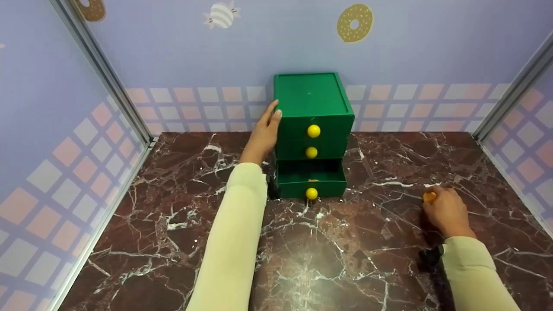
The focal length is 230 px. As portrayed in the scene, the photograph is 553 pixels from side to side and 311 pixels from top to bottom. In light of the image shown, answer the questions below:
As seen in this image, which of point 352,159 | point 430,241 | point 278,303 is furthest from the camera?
point 352,159

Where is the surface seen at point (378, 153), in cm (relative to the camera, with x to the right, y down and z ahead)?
(32.6, -2.0, 73.9)

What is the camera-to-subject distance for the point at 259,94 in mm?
727

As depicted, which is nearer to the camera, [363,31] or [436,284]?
[436,284]

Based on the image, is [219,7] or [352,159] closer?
[219,7]

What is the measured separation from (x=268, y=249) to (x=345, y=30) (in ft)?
1.92

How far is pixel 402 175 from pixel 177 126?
0.78 metres

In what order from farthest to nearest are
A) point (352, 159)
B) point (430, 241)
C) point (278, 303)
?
1. point (352, 159)
2. point (430, 241)
3. point (278, 303)

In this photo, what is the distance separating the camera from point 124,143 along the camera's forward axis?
29.80 inches

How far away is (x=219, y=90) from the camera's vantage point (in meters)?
0.72

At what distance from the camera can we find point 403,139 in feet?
2.58

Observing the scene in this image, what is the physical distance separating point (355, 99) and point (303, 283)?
0.56 m

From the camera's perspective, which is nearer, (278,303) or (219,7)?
(278,303)

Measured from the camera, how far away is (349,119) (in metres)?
0.54

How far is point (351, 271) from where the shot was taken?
0.50m

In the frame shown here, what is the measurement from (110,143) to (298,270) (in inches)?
26.42

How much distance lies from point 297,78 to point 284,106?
0.12m

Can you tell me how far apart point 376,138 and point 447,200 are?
332 mm

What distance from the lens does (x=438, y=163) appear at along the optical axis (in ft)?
2.31

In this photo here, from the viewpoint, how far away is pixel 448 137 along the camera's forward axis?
30.76 inches

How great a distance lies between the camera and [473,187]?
0.64m

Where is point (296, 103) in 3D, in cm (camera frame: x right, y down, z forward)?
(4.4, -14.4, 57.3)

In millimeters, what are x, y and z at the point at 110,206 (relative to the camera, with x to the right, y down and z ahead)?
(-516, 142, 696)
